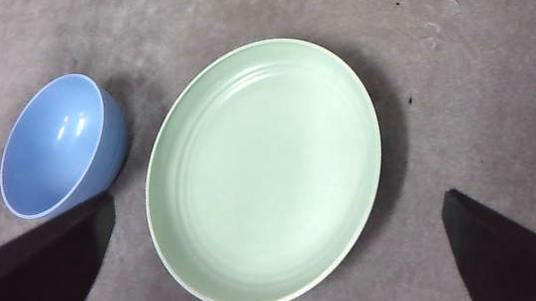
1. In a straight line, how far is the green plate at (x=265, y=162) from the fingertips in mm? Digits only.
229
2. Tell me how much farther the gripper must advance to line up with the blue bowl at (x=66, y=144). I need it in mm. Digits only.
311
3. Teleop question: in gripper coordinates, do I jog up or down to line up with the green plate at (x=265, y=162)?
down
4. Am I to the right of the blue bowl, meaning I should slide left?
yes
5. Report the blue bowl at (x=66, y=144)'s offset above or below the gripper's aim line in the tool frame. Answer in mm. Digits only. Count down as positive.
140
